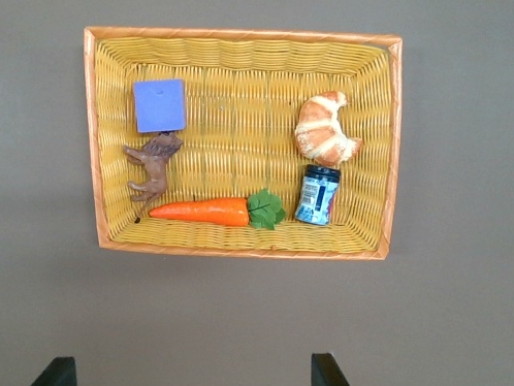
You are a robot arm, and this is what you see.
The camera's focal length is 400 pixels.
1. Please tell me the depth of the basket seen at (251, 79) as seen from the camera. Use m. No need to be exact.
Its depth is about 0.55 m.
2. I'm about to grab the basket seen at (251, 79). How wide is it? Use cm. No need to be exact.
39 cm wide.
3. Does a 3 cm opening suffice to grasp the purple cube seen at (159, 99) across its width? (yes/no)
No.
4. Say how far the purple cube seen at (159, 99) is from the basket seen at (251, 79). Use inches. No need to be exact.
Roughly 5 in.
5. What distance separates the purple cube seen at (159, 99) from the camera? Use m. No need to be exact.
Depth: 0.50 m.
